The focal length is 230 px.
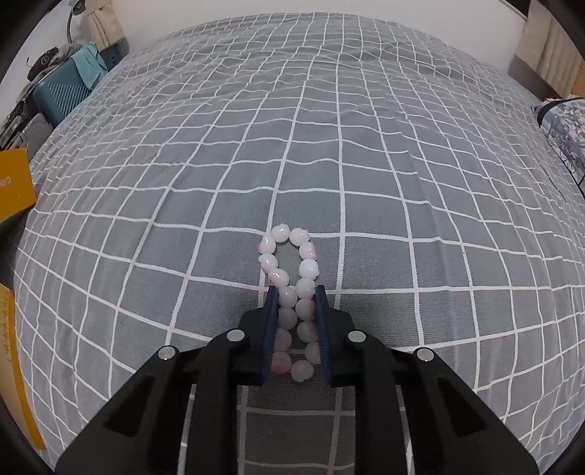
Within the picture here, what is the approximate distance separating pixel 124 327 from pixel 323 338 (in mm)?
131

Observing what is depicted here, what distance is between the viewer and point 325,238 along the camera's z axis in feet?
0.476

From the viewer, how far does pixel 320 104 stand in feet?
0.832

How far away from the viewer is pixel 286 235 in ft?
0.472

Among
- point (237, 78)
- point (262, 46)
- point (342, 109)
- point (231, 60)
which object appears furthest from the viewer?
point (262, 46)

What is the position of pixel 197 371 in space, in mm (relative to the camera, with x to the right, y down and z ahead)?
(-36, 47, 64)

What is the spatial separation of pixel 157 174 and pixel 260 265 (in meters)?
0.149

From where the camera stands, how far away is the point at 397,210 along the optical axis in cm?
15.8

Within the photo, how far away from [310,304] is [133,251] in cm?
13.7

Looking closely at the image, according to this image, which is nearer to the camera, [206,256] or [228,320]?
[228,320]

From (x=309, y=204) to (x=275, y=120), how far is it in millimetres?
135

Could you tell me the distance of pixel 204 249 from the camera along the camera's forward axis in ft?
0.464

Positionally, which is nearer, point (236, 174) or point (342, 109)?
point (236, 174)

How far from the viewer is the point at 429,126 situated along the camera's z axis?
0.244 m

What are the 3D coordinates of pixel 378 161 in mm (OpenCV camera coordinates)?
(74, -72, 192)

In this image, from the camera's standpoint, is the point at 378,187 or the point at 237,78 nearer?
the point at 378,187

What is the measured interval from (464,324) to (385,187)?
0.397 ft

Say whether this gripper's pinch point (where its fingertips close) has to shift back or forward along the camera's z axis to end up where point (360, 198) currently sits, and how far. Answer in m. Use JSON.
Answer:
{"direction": "forward", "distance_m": 0.033}

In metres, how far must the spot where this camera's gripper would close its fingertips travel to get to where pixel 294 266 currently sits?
0.021

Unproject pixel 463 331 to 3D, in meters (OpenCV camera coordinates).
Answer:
(0.106, 0.060, 0.109)

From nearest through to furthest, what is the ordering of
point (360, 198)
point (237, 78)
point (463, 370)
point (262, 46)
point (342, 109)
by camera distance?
point (463, 370)
point (360, 198)
point (342, 109)
point (237, 78)
point (262, 46)

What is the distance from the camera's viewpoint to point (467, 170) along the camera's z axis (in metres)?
0.200

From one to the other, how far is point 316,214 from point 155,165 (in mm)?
177

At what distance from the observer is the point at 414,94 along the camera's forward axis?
30.1cm

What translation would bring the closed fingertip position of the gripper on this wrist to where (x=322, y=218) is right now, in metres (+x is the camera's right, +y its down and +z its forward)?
(0.015, -0.050, 0.024)

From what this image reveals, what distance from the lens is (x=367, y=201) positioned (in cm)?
16.2

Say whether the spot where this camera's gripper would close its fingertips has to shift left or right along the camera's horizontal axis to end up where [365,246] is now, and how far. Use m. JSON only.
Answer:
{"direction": "right", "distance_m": 0.042}
